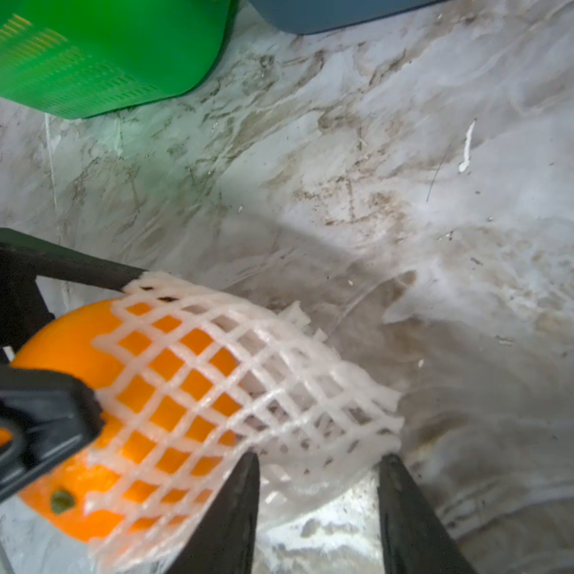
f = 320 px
Operator: Could you tell me how far to the left or right the green basket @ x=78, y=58 is from the fingers (cm)?
Robot: Left 12.9 cm.
Operator: How far must the end effector move forward until its tips are level with the green basket (cm)?
Robot: 13.8 cm.
Operator: wrist cam: the green basket above or below the jaws' center line, how far
I need it in cm.
Robot: Up 11.2 cm.
